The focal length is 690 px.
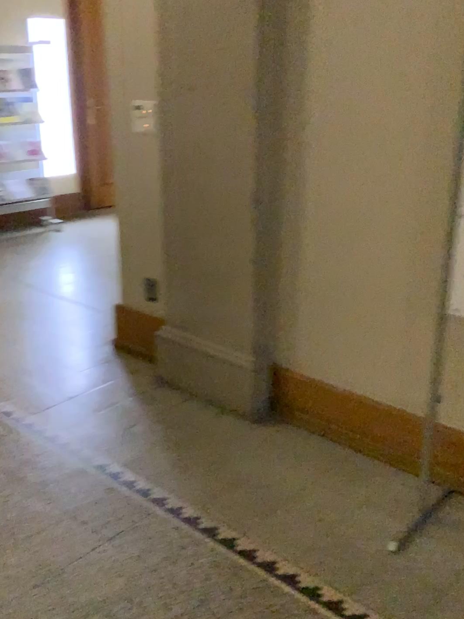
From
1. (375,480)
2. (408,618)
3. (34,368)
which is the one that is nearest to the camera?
(408,618)

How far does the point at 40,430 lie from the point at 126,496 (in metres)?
0.61

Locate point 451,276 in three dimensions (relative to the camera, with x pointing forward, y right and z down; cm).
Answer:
(204, 65, -10)

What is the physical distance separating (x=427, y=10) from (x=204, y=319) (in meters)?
1.52

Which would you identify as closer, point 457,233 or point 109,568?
point 457,233

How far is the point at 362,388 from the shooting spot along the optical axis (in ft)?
8.86

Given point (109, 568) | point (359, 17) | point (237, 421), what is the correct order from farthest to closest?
point (237, 421) → point (359, 17) → point (109, 568)

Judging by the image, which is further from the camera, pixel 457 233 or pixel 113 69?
pixel 113 69

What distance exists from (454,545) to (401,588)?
0.96 feet

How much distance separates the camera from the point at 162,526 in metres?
2.30

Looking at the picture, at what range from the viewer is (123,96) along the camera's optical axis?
316cm

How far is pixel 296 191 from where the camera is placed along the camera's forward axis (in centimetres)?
268

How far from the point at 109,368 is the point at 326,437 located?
3.92 ft

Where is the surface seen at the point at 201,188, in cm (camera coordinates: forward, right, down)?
(286, -13, -50)

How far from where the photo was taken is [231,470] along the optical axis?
8.59 feet

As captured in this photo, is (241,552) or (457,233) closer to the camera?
(457,233)

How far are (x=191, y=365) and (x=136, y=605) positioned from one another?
4.25 feet

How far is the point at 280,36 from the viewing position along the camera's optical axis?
8.23ft

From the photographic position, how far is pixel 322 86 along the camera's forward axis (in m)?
2.48

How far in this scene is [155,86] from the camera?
2922 millimetres

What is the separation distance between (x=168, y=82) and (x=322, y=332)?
1202 millimetres

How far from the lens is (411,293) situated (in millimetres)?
2454

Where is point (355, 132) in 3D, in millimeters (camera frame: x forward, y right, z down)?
(2438, 439, -627)
